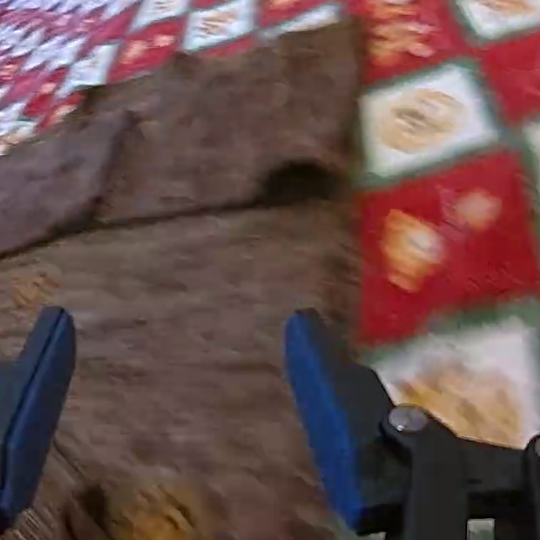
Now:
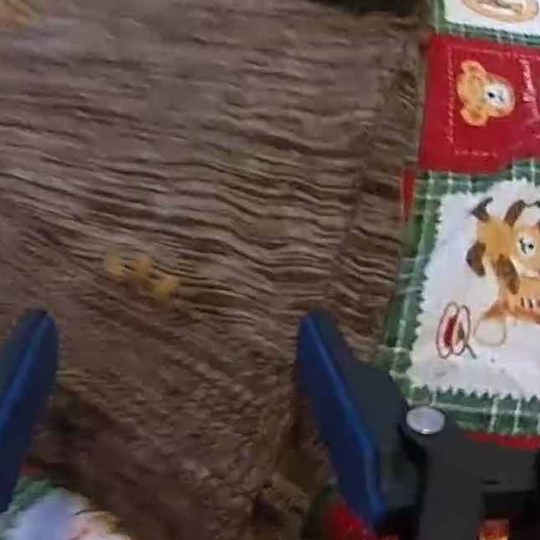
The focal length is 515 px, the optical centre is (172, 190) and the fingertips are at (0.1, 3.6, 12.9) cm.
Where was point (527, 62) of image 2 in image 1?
[447, 188]
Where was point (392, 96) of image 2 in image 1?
[331, 291]
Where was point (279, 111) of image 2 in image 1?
[249, 338]
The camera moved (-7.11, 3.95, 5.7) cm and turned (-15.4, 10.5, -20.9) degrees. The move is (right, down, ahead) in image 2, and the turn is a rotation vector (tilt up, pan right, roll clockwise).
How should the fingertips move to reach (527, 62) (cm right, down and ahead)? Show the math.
Same point in image 1: (447, 188)
Lens distortion: too large to triangulate
Depth by eye ≈ 20.1 cm
Right of the camera ≈ 17.3 cm
Down from the camera ≈ -6.2 cm
From the fingertips = (right, down, depth) - fingertips = (17.3, -6.2, 20.1) - (0.1, 3.6, 12.9) = (17.2, -9.8, 7.2) cm
Would closing now pinch that exact spot? no
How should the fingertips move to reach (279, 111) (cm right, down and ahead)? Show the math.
Same point in image 1: (249, 338)
Lens distortion: small
With the camera's turn undone = (249, 338) rotated by (15.4, -10.5, 20.9) degrees = (124, 198)
Shift in x = 124 - 279 = -155 px
Pixels from centre = 124 - 172 = -48 px
Depth = (focal length × move right - pixels from centre × move ahead) / shift = (515 × (-7.11) - (-48) × 5.7) / (-155) = (-3661.65 - (-273.6)) / (-155) = -3388.05 / (-155) = 21.9 cm
Right of the camera ≈ 4.7 cm
Down from the camera ≈ -3.4 cm
From the fingertips = (right, down, depth) - fingertips = (4.7, -3.4, 21.9) - (0.1, 3.6, 12.9) = (4.6, -7.0, 9.0) cm
Would closing now pinch that exact spot? no
